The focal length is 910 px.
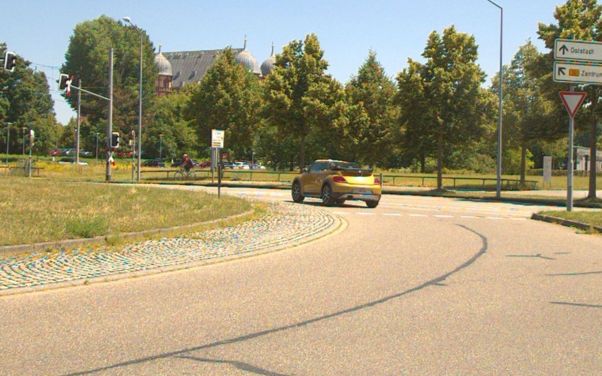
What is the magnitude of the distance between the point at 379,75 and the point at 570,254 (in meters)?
50.1

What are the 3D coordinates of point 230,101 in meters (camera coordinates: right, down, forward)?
(-5.41, -6.33, 69.35)

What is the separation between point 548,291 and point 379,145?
53.2 m

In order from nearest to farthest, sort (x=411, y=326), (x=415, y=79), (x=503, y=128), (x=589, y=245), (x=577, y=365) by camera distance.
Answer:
1. (x=577, y=365)
2. (x=411, y=326)
3. (x=589, y=245)
4. (x=415, y=79)
5. (x=503, y=128)

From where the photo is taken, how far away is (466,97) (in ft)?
164

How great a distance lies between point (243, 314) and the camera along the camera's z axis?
28.1 ft

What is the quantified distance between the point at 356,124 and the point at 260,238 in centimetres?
4298

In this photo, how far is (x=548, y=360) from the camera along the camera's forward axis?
6989 mm

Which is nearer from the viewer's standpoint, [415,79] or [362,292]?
[362,292]

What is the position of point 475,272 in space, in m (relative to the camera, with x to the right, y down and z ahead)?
(2.34, 1.08, 12.14)

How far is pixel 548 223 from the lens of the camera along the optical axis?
75.9 feet

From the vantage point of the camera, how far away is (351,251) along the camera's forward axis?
14.3 m

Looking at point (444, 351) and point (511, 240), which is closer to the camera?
point (444, 351)

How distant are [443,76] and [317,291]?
133 ft

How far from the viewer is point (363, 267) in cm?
1235

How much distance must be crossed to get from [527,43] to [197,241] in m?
47.6

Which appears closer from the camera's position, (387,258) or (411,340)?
(411,340)

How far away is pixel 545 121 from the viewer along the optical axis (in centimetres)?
4558

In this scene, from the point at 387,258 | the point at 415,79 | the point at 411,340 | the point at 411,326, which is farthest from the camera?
the point at 415,79

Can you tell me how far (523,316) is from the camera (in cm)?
888

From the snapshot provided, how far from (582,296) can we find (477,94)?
4015 cm

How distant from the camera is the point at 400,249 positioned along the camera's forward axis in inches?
586

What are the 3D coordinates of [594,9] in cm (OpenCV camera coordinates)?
(1441, -834, 4389)
